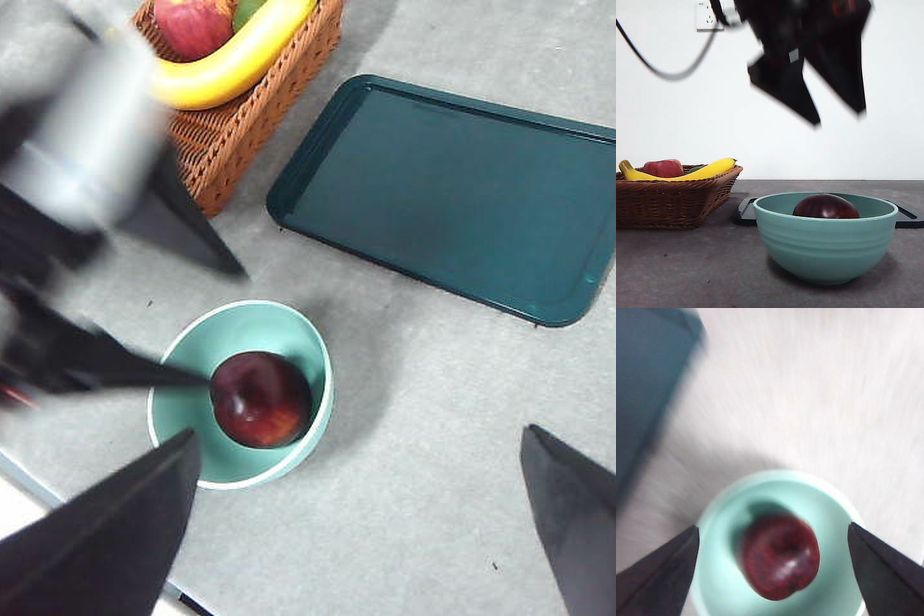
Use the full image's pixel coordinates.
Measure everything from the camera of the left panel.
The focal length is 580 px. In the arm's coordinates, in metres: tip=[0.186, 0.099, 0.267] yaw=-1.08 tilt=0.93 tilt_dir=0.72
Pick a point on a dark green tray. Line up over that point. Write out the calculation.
Dark green tray: pixel (468, 192)
Going straight down, the gripper lands at: (482, 572)
Error right in the image ~ 0.015 m (measured parallel to the ground, though from here the point appears left of the landing spot)
Error up in the image ~ 0.260 m
Image right, in the arm's axes = (cos(yaw), sin(yaw)) = (cos(-1.08), sin(-1.08)) = (0.471, -0.882)
Image up, in the arm's axes = (-sin(yaw), cos(yaw)) = (0.882, 0.471)
Move = error right * image right + error up * image up = 0.015 * (0.471, -0.882) + 0.260 * (0.882, 0.471) = (0.236, 0.109) m
New position = tip + move = (0.186, 0.099) + (0.236, 0.109) = (0.422, 0.208) m
Length of the move = sqrt(0.236**2 + 0.109**2) = 0.260 m
Lined up already (within 0.02 m)? 0.260 >= 0.02, so no
